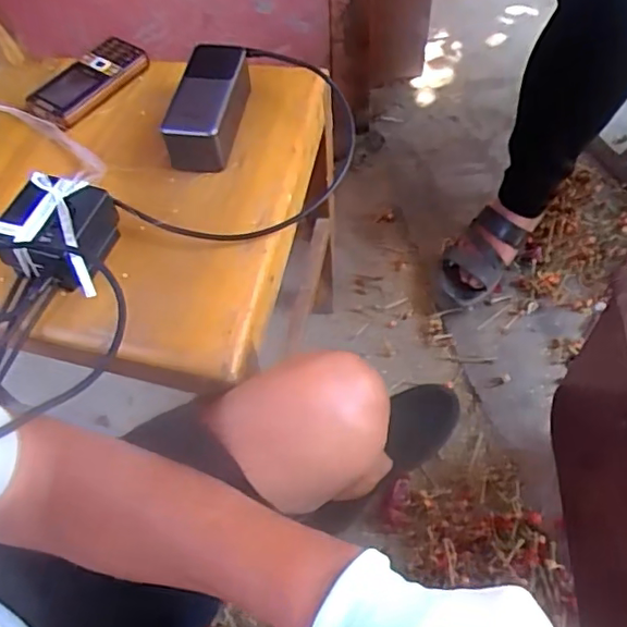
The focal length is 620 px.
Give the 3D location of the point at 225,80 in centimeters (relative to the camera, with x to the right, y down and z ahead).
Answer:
(-8.1, -21.6, 57.2)

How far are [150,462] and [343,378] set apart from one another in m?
0.13

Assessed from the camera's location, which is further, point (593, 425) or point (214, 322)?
point (593, 425)

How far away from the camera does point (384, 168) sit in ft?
3.66

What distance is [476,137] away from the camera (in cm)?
110.0

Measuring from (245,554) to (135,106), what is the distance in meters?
0.48

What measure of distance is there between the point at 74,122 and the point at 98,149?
0.157 feet

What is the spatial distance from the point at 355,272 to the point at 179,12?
0.46 meters

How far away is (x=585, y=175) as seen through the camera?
102.4cm

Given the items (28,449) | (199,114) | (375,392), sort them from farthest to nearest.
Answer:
1. (199,114)
2. (375,392)
3. (28,449)

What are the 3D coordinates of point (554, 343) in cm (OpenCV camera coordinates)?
(34.4, 4.3, 88.3)

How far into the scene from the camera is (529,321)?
90.8 cm

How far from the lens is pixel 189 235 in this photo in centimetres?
53.1

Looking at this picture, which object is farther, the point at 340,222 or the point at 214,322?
the point at 340,222

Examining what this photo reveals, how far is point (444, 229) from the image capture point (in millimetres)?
986

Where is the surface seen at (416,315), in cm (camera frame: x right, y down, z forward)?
(16.1, 0.3, 96.6)

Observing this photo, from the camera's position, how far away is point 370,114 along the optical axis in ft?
3.78

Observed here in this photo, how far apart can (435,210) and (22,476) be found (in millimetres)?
796

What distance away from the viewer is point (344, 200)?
1093mm

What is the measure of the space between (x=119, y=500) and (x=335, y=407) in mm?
139

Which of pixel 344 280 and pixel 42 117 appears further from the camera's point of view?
pixel 344 280

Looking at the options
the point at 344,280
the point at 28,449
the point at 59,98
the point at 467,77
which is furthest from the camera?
the point at 467,77

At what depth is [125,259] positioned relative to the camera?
0.53 meters
